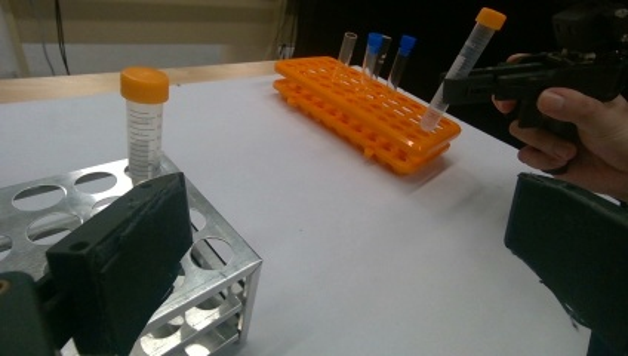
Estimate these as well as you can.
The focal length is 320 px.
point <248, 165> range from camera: 13.0 inches
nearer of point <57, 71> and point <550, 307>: point <550, 307>
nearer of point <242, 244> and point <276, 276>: point <242, 244>
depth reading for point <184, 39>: 62.0 inches
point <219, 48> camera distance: 67.9 inches
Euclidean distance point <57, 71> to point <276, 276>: 61.7 inches
